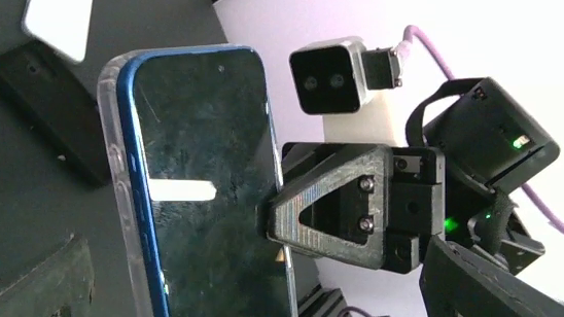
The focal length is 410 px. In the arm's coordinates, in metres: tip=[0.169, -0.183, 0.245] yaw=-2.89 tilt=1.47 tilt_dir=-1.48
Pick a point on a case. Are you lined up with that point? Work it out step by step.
Case: at (106, 91)
Spot straight below the gripper: below the picture
Gap right in the picture ~ -0.040 m
Gap up in the picture ~ 0.048 m
Picture right, in the arm's axes = (cos(yaw), sin(yaw)) = (cos(-2.89), sin(-2.89)) = (-0.969, -0.249)
Picture up, in the arm's axes = (-sin(yaw), cos(yaw)) = (0.249, -0.969)
Move = gap right * picture right + gap up * picture up = -0.040 * (-0.969, -0.249) + 0.048 * (0.249, -0.969) = (0.051, -0.037) m
Goal = tip + move = (0.169, -0.183) + (0.051, -0.037) = (0.220, -0.220) m
Length of the move = sqrt(0.051**2 + (-0.037)**2) = 0.063 m
Lined up (within 0.02 m)? 0.063 >= 0.02, so no
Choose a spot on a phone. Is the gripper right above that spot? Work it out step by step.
Phone: at (186, 111)
Spot straight below the gripper: below the picture
Gap right in the picture ~ -0.017 m
Gap up in the picture ~ 0.056 m
Picture right, in the arm's axes = (cos(yaw), sin(yaw)) = (cos(-2.89), sin(-2.89)) = (-0.969, -0.249)
Picture up, in the arm's axes = (-sin(yaw), cos(yaw)) = (0.249, -0.969)
Move = gap right * picture right + gap up * picture up = -0.017 * (-0.969, -0.249) + 0.056 * (0.249, -0.969) = (0.030, -0.050) m
Goal = tip + move = (0.169, -0.183) + (0.030, -0.050) = (0.199, -0.233) m
Length of the move = sqrt(0.030**2 + (-0.050)**2) = 0.058 m
Lined up (within 0.02 m)? 0.058 >= 0.02, so no
